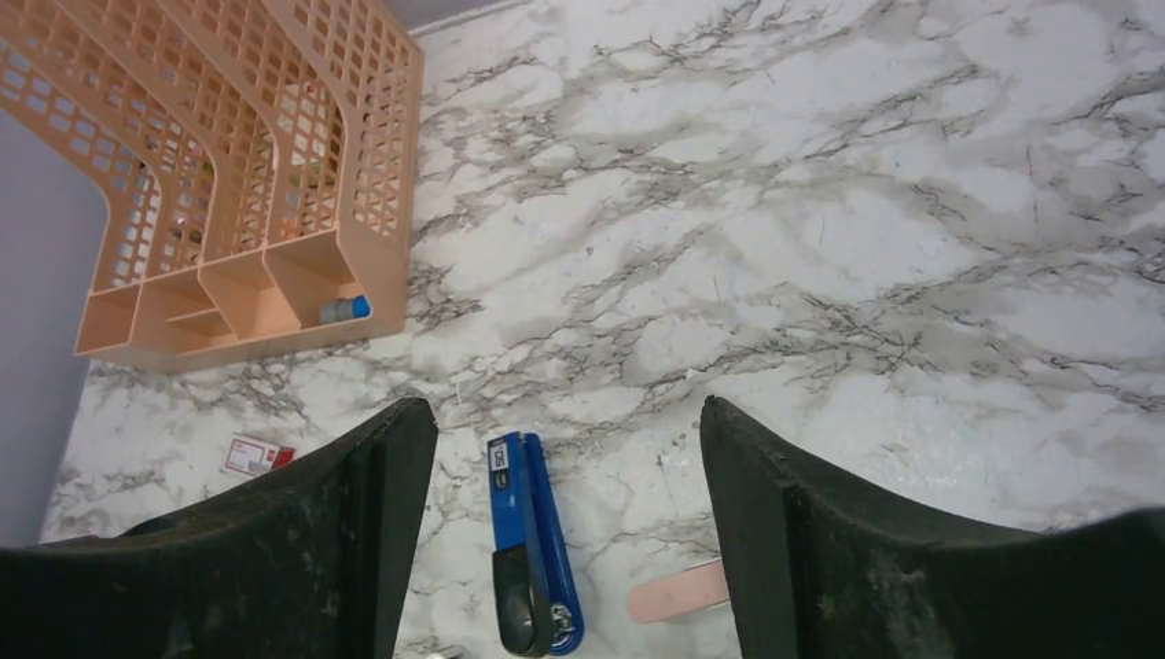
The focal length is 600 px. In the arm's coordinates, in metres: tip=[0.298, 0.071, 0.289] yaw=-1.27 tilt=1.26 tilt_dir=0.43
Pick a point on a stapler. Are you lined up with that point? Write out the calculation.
Stapler: at (536, 596)
Spot straight below the gripper: (743, 498)
Offset right in the image ≈ -0.123 m
Offset up in the image ≈ -0.058 m
Image right, in the arm's axes = (cos(yaw), sin(yaw)) = (cos(-1.27), sin(-1.27)) = (0.296, -0.955)
Image up, in the arm's axes = (-sin(yaw), cos(yaw)) = (0.955, 0.296)
Move = offset right × image right + offset up × image up = -0.123 × (0.296, -0.955) + (-0.058) × (0.955, 0.296) = (-0.092, 0.100) m
Target = tip + move = (0.298, 0.071) + (-0.092, 0.100) = (0.206, 0.171) m
Length of the move = √((-0.092)² + 0.100²) = 0.136 m
Lined up (within 0.02 m)? 0.136 ≥ 0.02, so no
